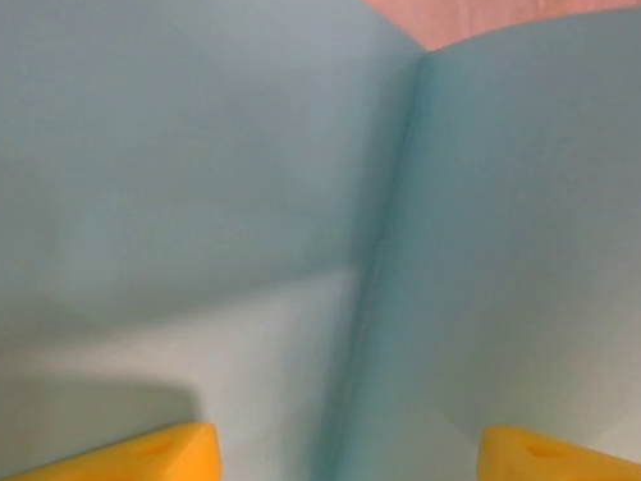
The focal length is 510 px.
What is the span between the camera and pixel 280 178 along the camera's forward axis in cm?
9.4

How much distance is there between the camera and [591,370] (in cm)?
8.9

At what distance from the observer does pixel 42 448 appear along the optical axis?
0.236 feet

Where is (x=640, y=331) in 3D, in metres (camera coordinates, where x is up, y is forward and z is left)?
(-0.016, 0.084, -0.056)

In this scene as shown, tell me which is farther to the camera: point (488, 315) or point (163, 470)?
point (488, 315)

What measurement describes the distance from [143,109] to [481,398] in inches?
3.28

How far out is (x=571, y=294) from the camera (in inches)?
3.55

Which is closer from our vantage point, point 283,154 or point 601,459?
point 601,459

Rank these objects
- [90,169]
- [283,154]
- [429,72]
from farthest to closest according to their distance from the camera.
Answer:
[429,72] > [283,154] > [90,169]

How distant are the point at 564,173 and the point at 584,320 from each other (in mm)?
27

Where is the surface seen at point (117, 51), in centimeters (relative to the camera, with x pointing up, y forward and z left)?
(2.4, 6.6, 2.6)

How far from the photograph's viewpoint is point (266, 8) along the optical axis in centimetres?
8.2

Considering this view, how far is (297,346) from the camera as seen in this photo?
0.367 ft

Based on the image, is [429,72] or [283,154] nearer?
[283,154]

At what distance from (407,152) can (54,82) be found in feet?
0.263

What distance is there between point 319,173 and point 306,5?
0.099ft

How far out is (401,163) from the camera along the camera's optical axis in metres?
0.123

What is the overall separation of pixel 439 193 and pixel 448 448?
5.7 centimetres

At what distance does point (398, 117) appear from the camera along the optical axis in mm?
118

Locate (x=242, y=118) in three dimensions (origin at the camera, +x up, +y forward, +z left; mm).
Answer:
(20, 84, 13)

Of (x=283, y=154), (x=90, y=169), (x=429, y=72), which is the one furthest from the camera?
(x=429, y=72)

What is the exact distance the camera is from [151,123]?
72 mm
